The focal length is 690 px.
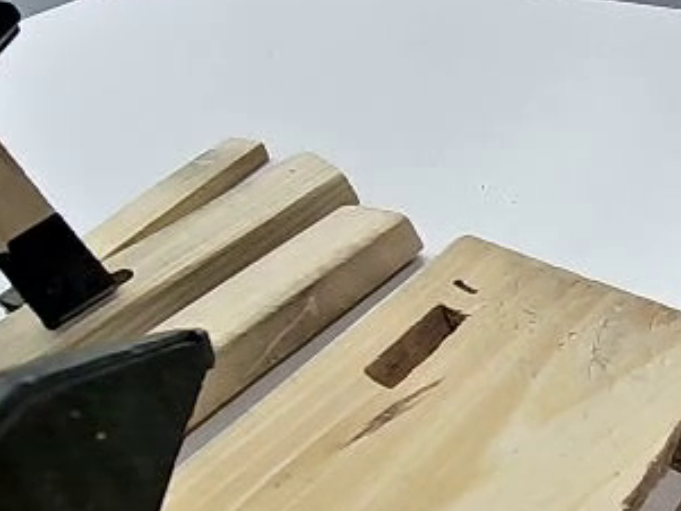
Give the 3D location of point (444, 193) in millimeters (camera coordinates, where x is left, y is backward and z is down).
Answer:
(-50, -331, -30)

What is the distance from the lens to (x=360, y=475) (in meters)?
0.18

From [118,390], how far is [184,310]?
19.2cm

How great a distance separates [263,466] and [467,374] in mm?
62

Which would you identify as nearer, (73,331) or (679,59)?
(73,331)

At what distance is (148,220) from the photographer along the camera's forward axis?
0.35m

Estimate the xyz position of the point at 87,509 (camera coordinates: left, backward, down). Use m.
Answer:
(0.025, -0.076, 0.026)

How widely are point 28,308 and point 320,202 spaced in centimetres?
11.9

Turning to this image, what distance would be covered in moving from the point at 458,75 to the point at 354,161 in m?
0.10

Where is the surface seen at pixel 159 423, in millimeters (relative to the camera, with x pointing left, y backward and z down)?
(21, -86, 20)

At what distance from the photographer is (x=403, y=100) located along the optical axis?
421 millimetres

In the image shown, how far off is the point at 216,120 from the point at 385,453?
12.65 inches

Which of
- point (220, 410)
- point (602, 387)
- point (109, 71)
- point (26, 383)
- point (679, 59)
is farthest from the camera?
point (109, 71)

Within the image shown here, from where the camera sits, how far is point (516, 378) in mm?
190

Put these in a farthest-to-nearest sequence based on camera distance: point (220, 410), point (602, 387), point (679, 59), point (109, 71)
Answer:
point (109, 71) → point (679, 59) → point (220, 410) → point (602, 387)

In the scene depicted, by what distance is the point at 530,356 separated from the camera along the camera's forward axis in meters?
0.20

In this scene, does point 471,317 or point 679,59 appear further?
point 679,59

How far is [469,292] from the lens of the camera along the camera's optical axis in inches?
8.93

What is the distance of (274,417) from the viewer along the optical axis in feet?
0.68

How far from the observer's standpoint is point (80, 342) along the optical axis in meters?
0.28

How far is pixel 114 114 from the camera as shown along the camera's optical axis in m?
0.51

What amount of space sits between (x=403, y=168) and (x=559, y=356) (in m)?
0.18

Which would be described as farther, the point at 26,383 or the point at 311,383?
the point at 311,383
